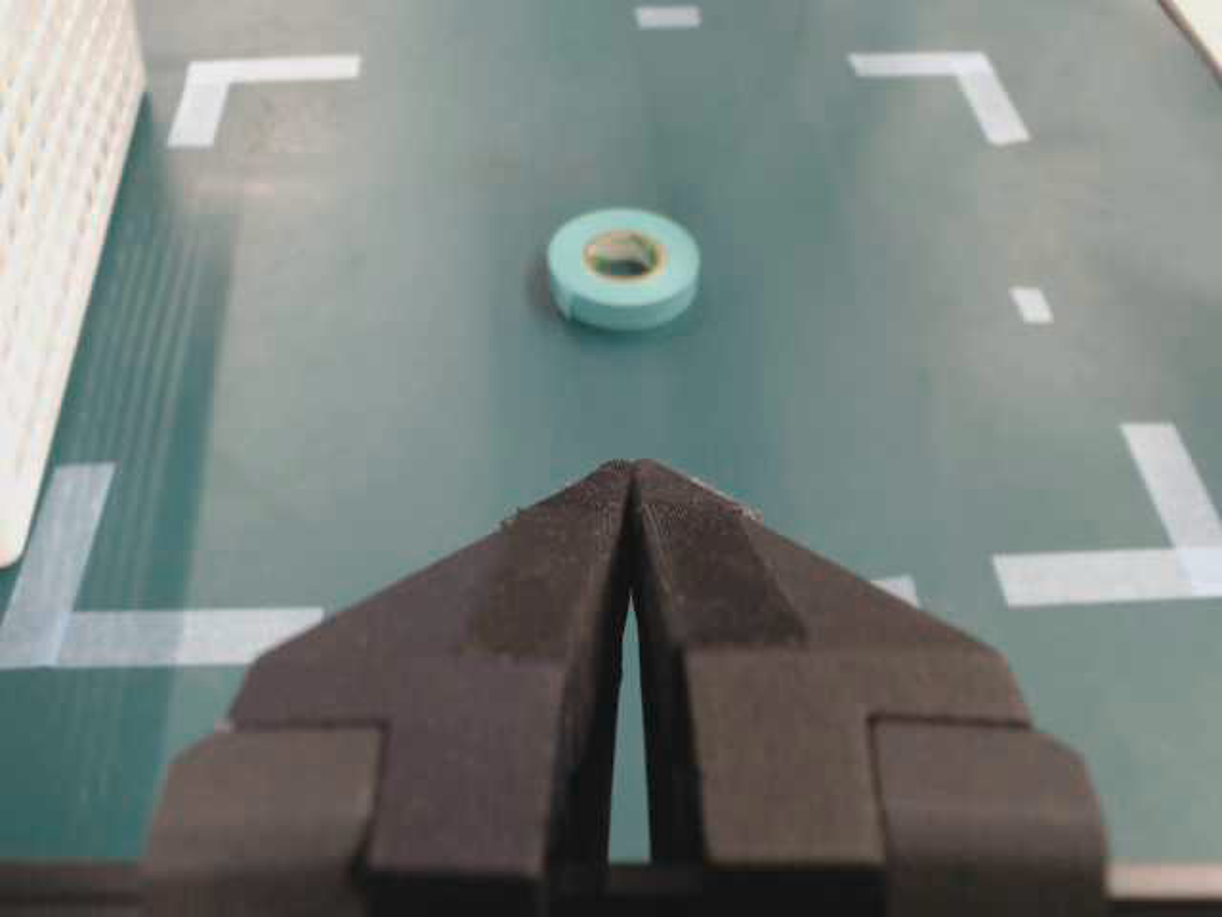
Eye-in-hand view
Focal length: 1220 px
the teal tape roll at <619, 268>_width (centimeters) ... 5.1
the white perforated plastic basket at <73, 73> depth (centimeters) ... 39.8
